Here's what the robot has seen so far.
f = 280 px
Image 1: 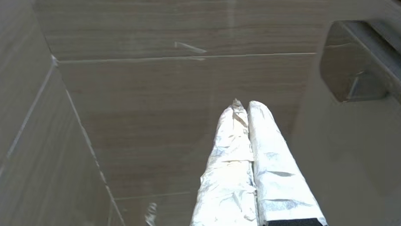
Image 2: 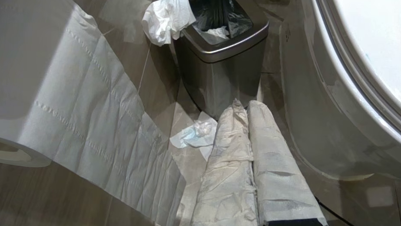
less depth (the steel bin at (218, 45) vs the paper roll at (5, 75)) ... The paper roll.
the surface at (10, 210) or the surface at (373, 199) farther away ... The surface at (373, 199).
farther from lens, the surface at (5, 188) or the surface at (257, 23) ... The surface at (257, 23).
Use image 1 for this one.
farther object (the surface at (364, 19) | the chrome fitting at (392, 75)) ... The surface at (364, 19).
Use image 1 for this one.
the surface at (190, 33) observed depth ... 13.3 inches.
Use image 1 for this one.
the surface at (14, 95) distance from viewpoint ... 10.2 inches.
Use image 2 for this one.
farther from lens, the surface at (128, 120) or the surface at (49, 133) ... The surface at (128, 120).
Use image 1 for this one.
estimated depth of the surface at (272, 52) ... 14.5 inches.
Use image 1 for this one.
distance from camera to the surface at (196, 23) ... 13.1 inches.
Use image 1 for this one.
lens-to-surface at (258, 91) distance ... 16.1 inches.
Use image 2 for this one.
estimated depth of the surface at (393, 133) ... 12.8 inches.
